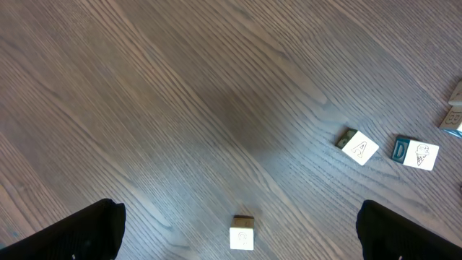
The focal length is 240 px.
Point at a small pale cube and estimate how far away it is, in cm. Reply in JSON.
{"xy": [241, 230], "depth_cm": 30.3}
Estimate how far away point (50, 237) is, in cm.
6.3
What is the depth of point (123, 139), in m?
0.350
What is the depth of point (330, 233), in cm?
31.6
